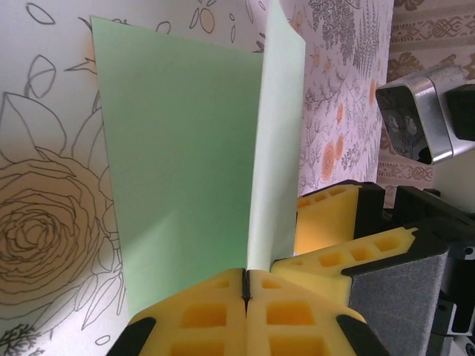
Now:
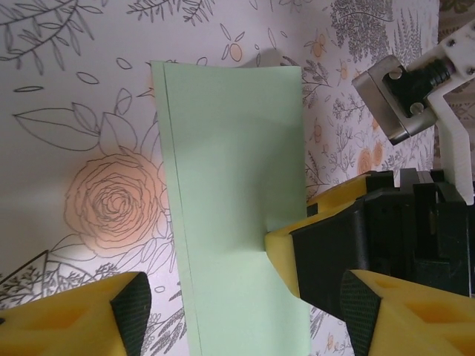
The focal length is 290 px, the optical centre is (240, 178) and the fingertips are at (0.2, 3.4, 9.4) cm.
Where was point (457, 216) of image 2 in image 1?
out of view
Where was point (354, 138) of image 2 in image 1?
[321, 131]
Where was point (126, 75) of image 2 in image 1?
[45, 34]
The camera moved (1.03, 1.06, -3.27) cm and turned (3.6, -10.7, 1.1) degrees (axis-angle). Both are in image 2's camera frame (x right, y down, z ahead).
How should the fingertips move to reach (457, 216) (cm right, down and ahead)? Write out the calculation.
Same point in image 1: out of view, so can't triangulate
Depth by eye ~ 11.0 cm
Right of the camera ~ 8.4 cm
Down from the camera ~ 1.5 cm
From the fingertips = (right, down, depth) - fingertips = (8.4, 1.5, 11.0) - (0.2, 3.4, 9.4) = (8.2, -1.9, 1.6) cm
Would the fingertips close on that exact spot? no
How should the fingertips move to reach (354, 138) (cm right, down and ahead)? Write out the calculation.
Same point in image 1: (321, 131)
Lens distortion: small
Corrected for the turn = (321, 131) rotated by (-3.6, 10.7, -1.1) degrees = (382, 145)
Shift in x = 382 - 354 = 28 px
Pixels from centre = 382 - 240 = 142 px
Depth = (focal length * move right - pixels from centre * move ahead) / shift = (290 * 1.03 - 142 * (-3.27)) / 28 = (298.7 - (-464.34)) / 28 = 763.04 / 28 = 27.3 cm
Right of the camera = (x - centre x) * depth / focal length = (354 - 240) * 27.3 / 290 = 10.7 cm
Down from the camera = (y - centre y) * depth / focal length = (138 - 178) * 27.3 / 290 = -3.8 cm
From the fingertips = (right, down, depth) - fingertips = (10.7, -3.8, 27.3) - (0.2, 3.4, 9.4) = (10.5, -7.2, 17.9) cm
Would the fingertips close on that exact spot? no
